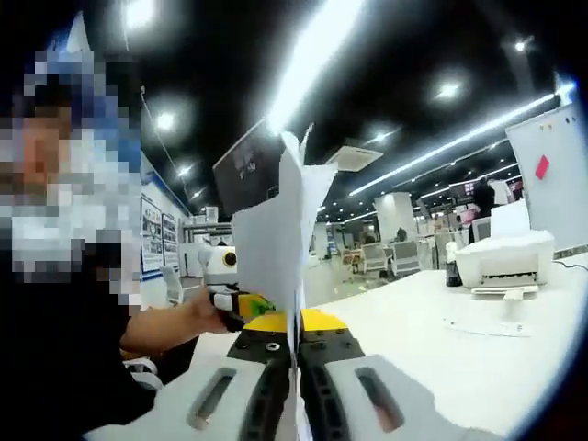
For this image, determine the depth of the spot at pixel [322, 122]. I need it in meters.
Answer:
About 2.70m.
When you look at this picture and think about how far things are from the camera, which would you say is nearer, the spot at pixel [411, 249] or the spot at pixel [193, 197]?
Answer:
That would be the spot at pixel [411, 249].
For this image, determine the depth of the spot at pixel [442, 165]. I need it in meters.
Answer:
Roughly 4.03m.
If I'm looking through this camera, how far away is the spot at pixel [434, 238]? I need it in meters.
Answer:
Looks like 2.95m.
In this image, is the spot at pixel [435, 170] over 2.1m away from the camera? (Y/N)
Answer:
Y
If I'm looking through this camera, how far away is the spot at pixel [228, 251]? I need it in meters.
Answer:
I'd estimate 0.30m.
